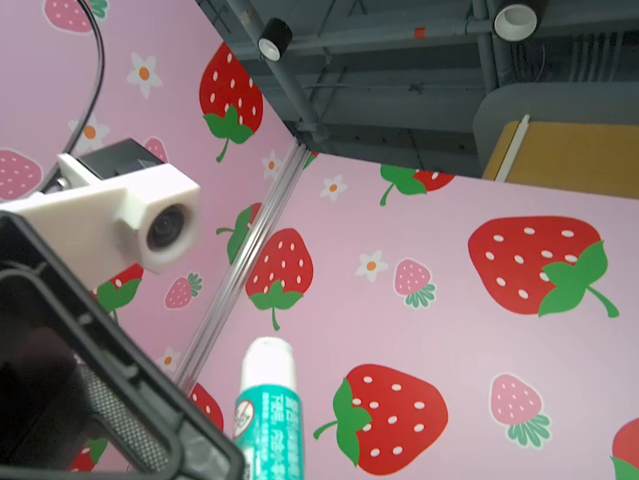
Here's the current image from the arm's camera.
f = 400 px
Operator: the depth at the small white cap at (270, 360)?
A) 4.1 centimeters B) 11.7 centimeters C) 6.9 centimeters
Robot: B) 11.7 centimeters
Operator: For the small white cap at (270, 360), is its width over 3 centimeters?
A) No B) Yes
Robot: A) No
